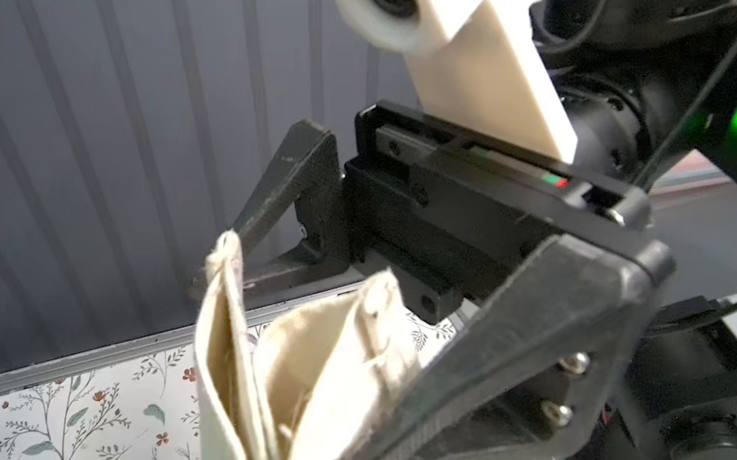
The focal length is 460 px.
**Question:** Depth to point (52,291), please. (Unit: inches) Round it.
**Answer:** ~17 inches

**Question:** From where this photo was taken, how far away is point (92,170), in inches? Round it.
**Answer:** ~15 inches

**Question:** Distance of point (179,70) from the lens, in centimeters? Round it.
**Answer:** ~38 centimeters

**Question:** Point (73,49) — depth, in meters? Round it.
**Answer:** ~0.34 meters

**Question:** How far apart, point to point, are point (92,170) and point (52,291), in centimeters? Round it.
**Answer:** ~15 centimeters

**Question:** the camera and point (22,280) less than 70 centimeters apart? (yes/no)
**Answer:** Yes

